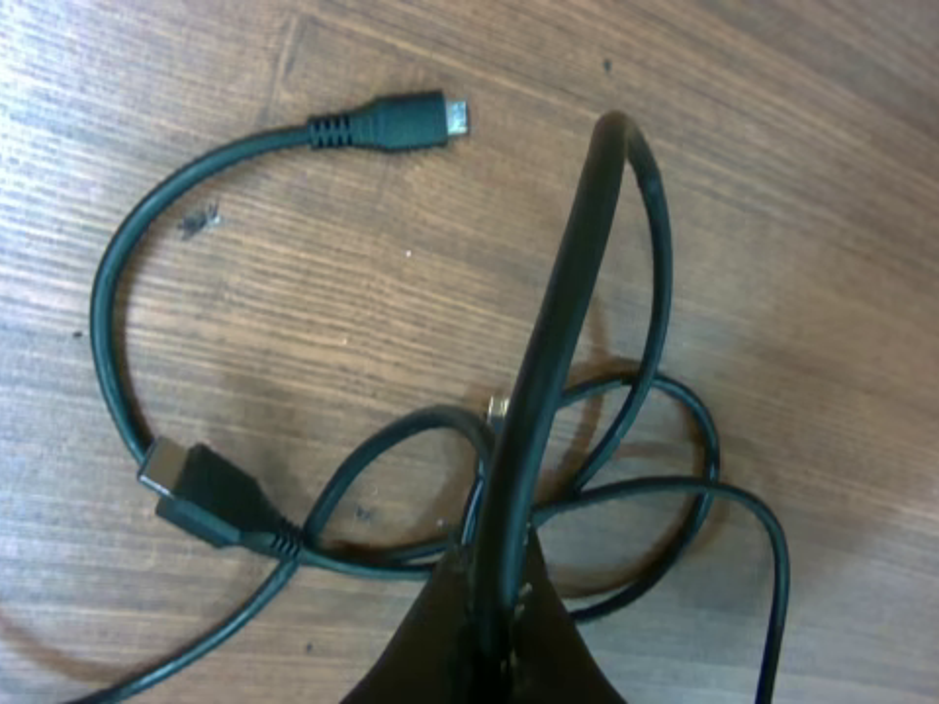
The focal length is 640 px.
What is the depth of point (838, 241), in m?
0.243
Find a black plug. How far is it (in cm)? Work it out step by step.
Location: (413, 120)
Endpoints: (310, 132), (465, 116)
Apparent size = sqrt((465 - 310)^2 + (132 - 116)^2) = 156 px
Actual size ≈ 4.5 cm
Depth = focal length * actual size / apparent size = 640 * 4.5 / 156 = 18.5 cm
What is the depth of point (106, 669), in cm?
19.7
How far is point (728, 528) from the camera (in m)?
0.260
